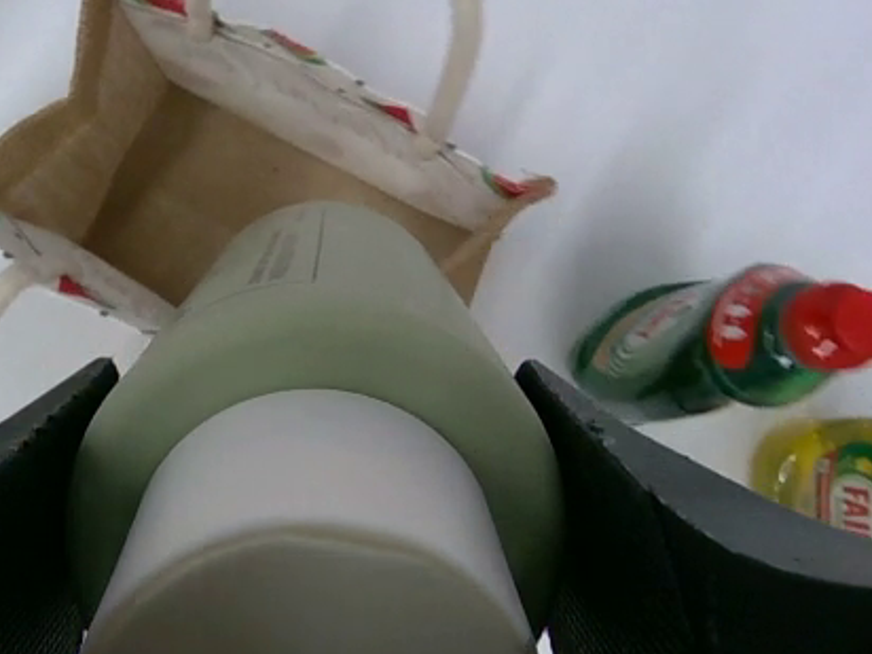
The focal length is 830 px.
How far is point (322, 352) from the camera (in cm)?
11.6
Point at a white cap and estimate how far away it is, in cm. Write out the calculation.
Position in the image: (312, 597)
Endpoints: (115, 573), (509, 573)
Size in pixels = 509 - 115 = 394 px
Physical size: about 4.3 cm
Depth = focal length * physical size / size in pixels = 830 * 4.3 / 394 = 9.1 cm
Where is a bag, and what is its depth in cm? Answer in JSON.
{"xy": [200, 123], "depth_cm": 48.7}
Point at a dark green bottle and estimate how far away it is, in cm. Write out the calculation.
Position in the image: (758, 339)
Endpoints: (723, 283), (748, 403)
Size in pixels = sqrt((748 - 723)^2 + (403 - 283)^2) = 123 px
Physical size: about 4.7 cm
Depth = focal length * physical size / size in pixels = 830 * 4.7 / 123 = 31.7 cm
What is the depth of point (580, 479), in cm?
10.4
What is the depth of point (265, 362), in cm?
11.6
